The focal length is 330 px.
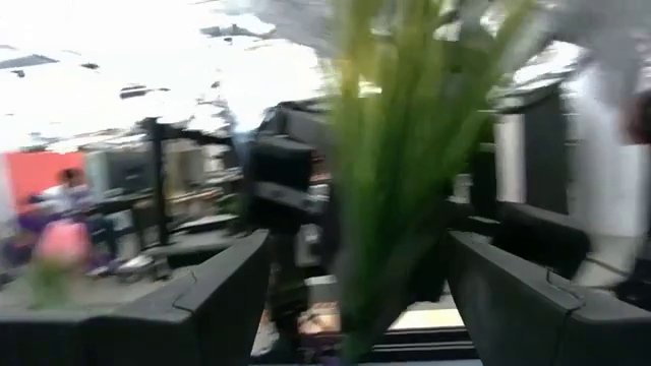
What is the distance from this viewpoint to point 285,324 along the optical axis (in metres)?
0.595

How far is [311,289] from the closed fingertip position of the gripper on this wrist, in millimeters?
530

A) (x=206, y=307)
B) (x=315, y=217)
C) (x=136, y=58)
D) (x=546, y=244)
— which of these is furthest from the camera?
(x=136, y=58)

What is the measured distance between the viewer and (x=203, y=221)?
1.201 meters

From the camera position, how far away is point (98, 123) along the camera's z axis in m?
3.879

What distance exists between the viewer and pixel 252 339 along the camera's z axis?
8.8 cm

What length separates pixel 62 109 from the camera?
3813 mm

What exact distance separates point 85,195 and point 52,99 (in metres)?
1.216

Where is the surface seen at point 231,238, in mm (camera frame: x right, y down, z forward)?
(-298, 161, 1009)

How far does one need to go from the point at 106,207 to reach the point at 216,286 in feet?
14.538

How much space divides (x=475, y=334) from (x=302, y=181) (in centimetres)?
13.7

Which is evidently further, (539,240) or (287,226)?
(287,226)

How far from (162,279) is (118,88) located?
3.754 m

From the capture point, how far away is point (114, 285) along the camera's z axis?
357.7 centimetres

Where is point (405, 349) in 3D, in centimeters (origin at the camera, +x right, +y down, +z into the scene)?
(13.6, 28.9, 58.0)

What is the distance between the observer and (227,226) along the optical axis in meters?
1.143

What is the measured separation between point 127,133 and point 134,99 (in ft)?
1.386

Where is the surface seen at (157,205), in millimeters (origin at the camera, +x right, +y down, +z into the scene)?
(-525, 61, 1005)

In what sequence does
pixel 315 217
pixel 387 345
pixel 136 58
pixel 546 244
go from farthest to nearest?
pixel 136 58, pixel 387 345, pixel 315 217, pixel 546 244

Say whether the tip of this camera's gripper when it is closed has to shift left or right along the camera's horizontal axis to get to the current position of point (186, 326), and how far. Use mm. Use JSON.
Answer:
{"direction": "left", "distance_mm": 34}

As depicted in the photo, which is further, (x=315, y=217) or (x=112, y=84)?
(x=112, y=84)

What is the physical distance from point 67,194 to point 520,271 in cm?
464.6

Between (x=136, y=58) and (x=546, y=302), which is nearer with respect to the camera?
(x=546, y=302)

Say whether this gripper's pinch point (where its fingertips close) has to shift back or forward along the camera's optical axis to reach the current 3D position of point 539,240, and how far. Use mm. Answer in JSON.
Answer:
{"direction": "forward", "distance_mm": 57}

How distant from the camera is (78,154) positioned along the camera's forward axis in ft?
12.249

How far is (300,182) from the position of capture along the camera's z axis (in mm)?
204

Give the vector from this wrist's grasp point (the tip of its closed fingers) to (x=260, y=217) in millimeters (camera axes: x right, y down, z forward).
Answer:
(-53, 1, 100)
